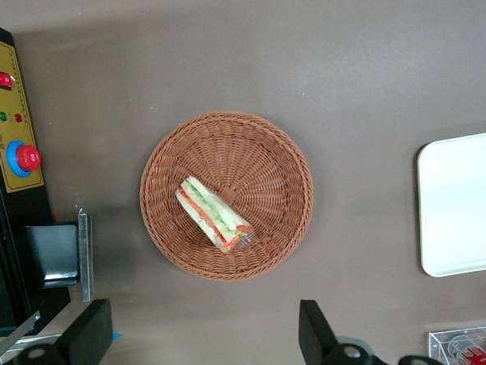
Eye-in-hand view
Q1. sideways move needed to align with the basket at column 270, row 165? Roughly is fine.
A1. right 3 in

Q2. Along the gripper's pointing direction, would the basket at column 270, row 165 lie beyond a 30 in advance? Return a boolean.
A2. false

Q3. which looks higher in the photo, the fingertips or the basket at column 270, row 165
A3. the basket at column 270, row 165

